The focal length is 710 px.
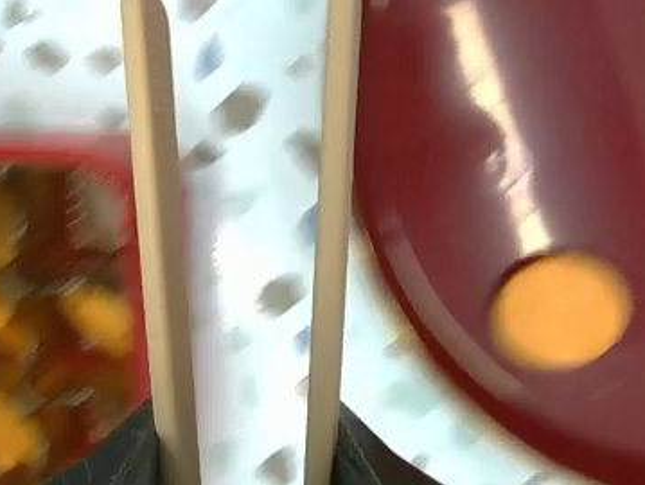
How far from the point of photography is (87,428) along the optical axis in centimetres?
25.5

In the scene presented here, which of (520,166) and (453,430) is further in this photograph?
(453,430)

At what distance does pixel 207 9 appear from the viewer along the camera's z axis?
25.2 cm

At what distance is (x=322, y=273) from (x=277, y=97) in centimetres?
15.6

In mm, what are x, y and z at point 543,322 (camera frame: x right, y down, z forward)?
(78, 29, 257)

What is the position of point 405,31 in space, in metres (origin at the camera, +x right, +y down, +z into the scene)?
(0.026, -0.069, 0.245)

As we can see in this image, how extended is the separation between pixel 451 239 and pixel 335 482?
0.155 metres

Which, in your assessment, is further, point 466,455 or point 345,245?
point 466,455

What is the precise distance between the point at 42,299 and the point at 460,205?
0.151 metres

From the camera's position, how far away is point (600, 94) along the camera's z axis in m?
0.245

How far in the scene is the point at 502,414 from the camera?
0.889ft

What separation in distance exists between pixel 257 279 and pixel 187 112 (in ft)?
0.221

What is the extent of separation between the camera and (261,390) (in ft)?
0.935

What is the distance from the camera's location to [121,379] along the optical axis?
0.807ft

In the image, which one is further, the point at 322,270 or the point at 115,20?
the point at 115,20

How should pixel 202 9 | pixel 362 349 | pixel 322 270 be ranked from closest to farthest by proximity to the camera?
pixel 322 270, pixel 202 9, pixel 362 349

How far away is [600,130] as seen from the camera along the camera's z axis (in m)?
0.247

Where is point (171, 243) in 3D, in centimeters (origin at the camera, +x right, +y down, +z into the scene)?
(-2.6, 0.0, 12.0)

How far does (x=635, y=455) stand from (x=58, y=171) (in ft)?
0.762

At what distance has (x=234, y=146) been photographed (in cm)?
26.2

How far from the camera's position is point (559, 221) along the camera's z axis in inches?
10.05

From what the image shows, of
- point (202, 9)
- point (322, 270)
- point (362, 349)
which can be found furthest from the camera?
point (362, 349)

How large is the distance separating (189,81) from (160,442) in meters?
0.171
